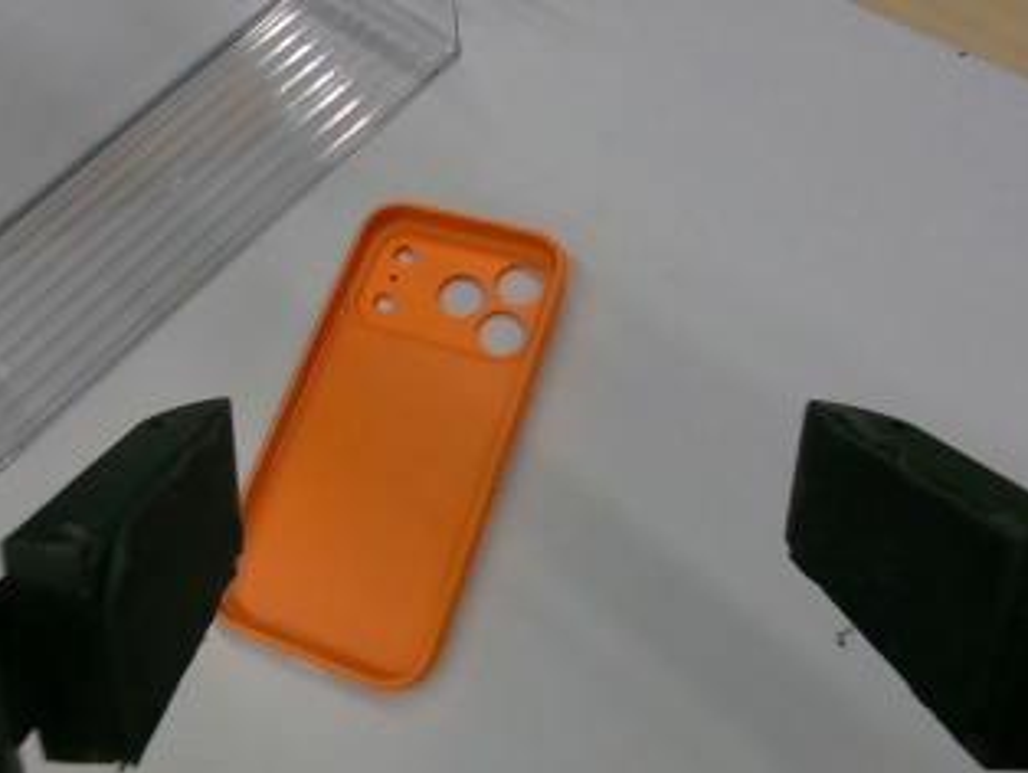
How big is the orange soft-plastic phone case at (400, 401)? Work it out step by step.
True span ≈ 15.5 cm
Endpoints: (309, 659), (466, 218)
Span in pixels = √((466 − 309)² + (659 − 218)²) = 468 px
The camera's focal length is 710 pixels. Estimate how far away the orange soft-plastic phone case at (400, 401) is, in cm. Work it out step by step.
Depth = focal length × true span / span in pixels = 710 × 15.5 / 468 = 23.5 cm
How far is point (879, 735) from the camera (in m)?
0.186
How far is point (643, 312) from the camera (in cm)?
24.0
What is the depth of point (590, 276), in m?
0.249
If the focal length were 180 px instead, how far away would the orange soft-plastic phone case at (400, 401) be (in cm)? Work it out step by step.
Depth = focal length × true span / span in pixels = 180 × 15.5 / 468 = 6.0 cm
